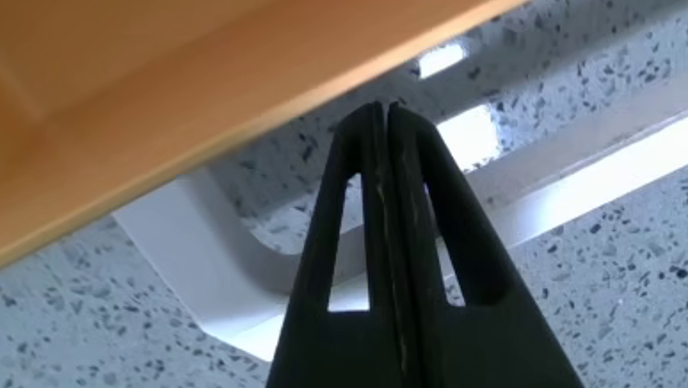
true distance point (468, 365) to point (315, 180):
0.08 m
measured depth of point (491, 241):
0.09 m
farther object (point (468, 365) | point (269, 153)):
point (269, 153)
